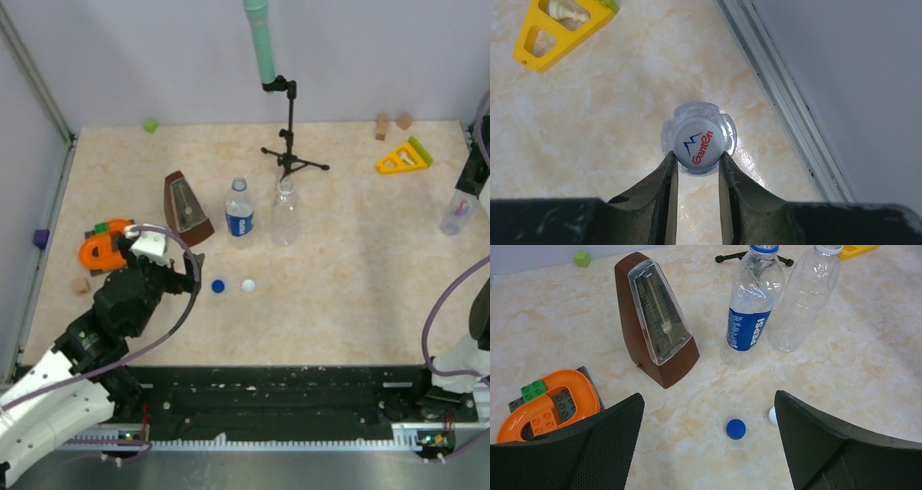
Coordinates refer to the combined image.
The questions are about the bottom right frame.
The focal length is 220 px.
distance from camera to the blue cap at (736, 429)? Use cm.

The blue cap at (736, 429) sits about 33.9cm away.

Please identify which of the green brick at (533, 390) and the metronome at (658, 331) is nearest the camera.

The metronome.

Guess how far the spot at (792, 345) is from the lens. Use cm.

I'd say 40.6cm.

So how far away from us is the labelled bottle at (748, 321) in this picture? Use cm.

I'd say 29.5cm.

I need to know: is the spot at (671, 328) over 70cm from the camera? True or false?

false

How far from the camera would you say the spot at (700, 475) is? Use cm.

31.6cm or so.

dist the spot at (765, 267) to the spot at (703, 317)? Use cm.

Somewhere around 23.8cm.

